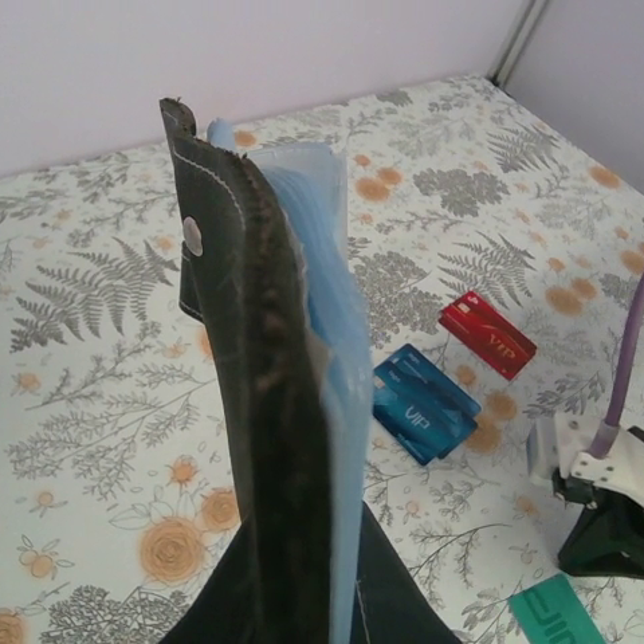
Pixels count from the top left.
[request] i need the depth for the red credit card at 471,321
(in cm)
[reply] I'd say 55.9 centimetres.
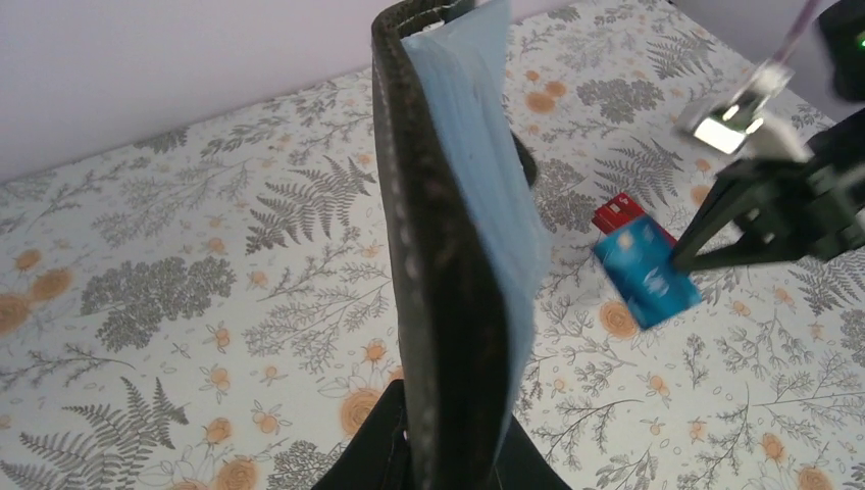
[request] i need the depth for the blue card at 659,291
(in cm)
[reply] I'd say 34.5 centimetres.
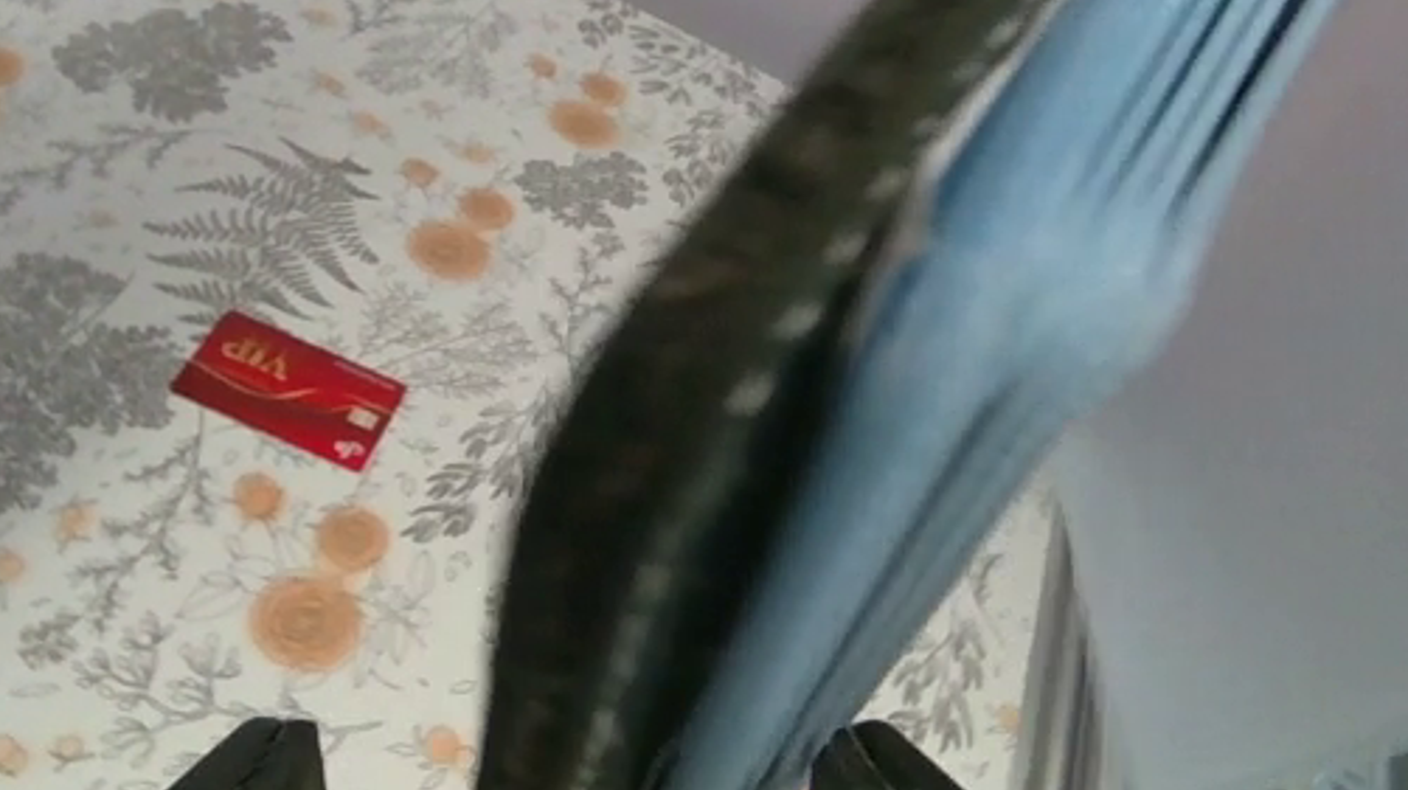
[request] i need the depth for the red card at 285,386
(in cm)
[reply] I'd say 50.6 centimetres.
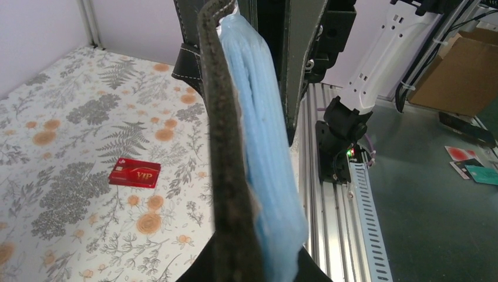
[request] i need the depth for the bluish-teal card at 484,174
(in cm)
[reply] I'd say 65.4 centimetres.
